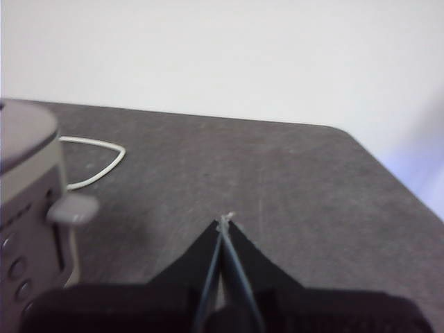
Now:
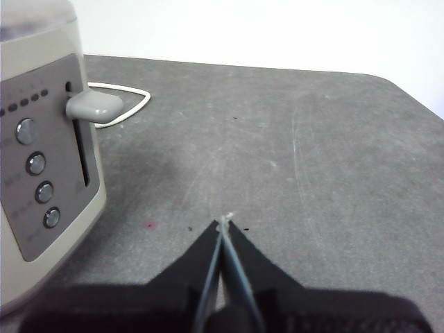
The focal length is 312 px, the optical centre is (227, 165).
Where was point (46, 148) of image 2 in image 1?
[27, 252]
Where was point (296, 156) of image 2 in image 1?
[261, 217]
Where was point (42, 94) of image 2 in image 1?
[26, 208]
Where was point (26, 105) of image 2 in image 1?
[12, 222]
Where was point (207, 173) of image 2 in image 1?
[177, 238]
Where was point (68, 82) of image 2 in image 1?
[49, 191]
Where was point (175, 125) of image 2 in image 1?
[148, 184]
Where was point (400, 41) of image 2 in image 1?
[357, 98]
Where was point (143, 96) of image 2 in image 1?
[118, 152]
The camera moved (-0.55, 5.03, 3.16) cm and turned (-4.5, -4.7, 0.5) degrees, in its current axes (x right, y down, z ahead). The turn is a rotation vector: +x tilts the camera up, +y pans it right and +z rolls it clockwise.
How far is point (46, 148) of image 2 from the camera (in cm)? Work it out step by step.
Match in image 1: (27, 252)
Lens distortion: small
With the camera's turn undone = (27, 252) rotated by (4.5, 4.7, -0.5) degrees = (65, 224)
Parallax in y = 224 - 148 = 76 px
Pixels from centre = 224 - 165 = 59 px
Depth = (focal length × move down - pixels from centre × move ahead) / parallax = (312 × 5.03 - 59 × 3.16) / 76 = (1569.36 - 186.44) / 76 = 1382.92 / 76 = 18.2 cm
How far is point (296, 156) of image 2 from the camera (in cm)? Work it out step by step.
Match in image 1: (261, 217)
Lens distortion: small
With the camera's turn undone = (261, 217) rotated by (4.5, 4.7, -0.5) degrees = (287, 192)
Parallax in y = 192 - 156 = 36 px
Pixels from centre = 192 - 165 = 27 px
Depth = (focal length × move down - pixels from centre × move ahead) / parallax = (312 × 5.03 - 27 × 3.16) / 36 = (1569.36 - 85.32) / 36 = 1484.04 / 36 = 41.2 cm
